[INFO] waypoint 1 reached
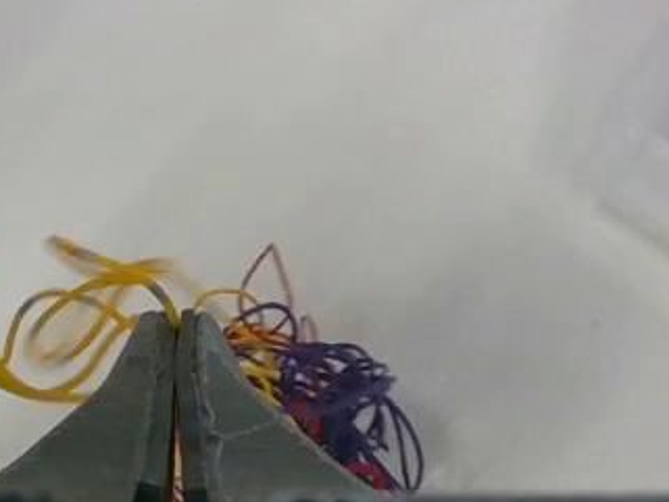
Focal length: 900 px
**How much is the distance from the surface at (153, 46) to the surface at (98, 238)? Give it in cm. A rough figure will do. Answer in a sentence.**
The vector from the surface at (153, 46) to the surface at (98, 238) has a length of 10 cm.

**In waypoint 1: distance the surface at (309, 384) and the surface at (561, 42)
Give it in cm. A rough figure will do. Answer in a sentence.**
Going straight from the surface at (309, 384) to the surface at (561, 42) covers 17 cm.

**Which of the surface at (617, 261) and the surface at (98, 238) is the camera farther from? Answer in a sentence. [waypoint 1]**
Measured from the camera, the farther of the surface at (617, 261) and the surface at (98, 238) is the surface at (98, 238).

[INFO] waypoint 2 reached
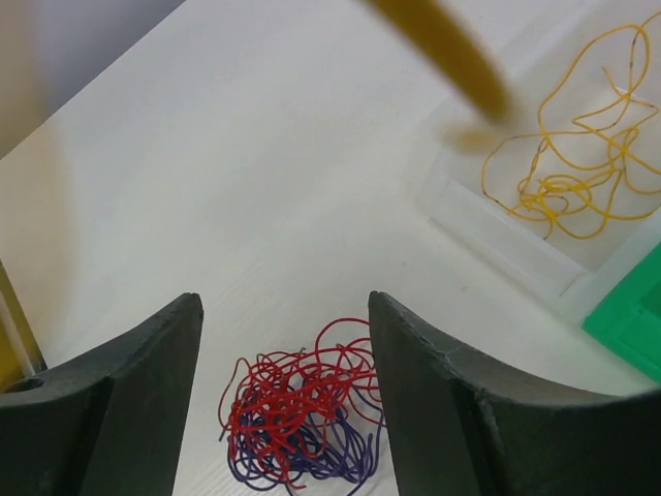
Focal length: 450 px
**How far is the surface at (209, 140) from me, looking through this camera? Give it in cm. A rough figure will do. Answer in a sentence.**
Measured from the camera, the surface at (209, 140) is 42 cm away.

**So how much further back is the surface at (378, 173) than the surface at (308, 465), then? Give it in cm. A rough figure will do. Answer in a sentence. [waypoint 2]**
The surface at (378, 173) is farther from the camera than the surface at (308, 465) by 10 cm.

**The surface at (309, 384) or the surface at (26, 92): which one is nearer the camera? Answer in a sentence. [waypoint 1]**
For the surface at (309, 384) versus the surface at (26, 92), closer to the camera is the surface at (309, 384).

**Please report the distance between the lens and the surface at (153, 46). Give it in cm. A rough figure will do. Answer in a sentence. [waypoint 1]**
Looking through the camera, the surface at (153, 46) is about 43 cm away.

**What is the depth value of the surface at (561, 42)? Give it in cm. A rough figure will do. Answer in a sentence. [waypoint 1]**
The surface at (561, 42) has a depth from the camera of 38 cm.

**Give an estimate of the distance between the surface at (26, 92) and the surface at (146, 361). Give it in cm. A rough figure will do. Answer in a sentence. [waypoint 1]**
The distance of the surface at (26, 92) from the surface at (146, 361) is about 36 cm.

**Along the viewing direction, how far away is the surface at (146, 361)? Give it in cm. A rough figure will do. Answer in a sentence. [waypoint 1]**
Along the camera's viewing axis, the surface at (146, 361) is 11 cm out.

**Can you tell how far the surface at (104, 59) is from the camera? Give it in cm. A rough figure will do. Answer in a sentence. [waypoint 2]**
The camera is separated from the surface at (104, 59) by 55 cm.

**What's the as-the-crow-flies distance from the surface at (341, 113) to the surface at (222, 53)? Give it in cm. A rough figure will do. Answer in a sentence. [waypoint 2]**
The distance separating the surface at (341, 113) and the surface at (222, 53) is roughly 17 cm.

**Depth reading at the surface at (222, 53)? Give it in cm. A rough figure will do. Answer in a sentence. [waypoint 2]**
The surface at (222, 53) has a depth from the camera of 47 cm.

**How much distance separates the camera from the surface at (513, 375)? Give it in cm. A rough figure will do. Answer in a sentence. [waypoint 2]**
Relative to the camera, the surface at (513, 375) sits at a depth of 8 cm.

